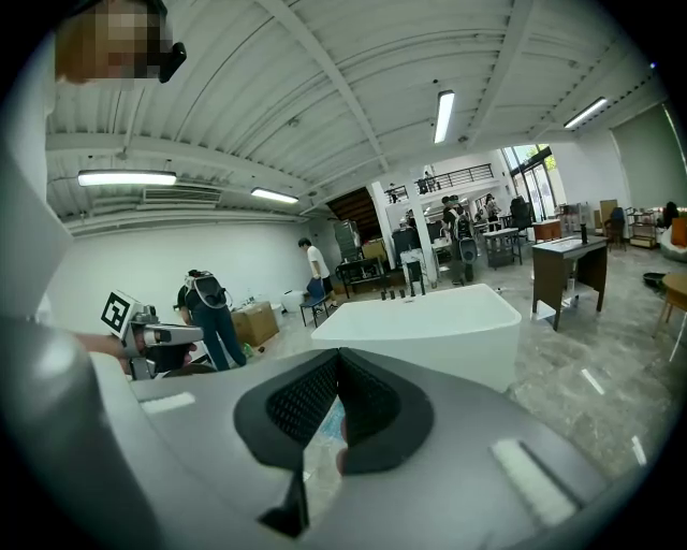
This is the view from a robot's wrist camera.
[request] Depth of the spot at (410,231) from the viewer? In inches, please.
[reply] about 146.6 inches
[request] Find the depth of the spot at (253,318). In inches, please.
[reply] about 103.0 inches
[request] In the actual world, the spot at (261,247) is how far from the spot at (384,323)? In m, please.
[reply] about 3.836 meters
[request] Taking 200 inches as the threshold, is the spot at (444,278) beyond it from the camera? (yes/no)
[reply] no
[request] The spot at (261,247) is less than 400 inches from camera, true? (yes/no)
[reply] yes
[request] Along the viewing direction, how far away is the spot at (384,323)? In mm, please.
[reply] about 1576 millimeters
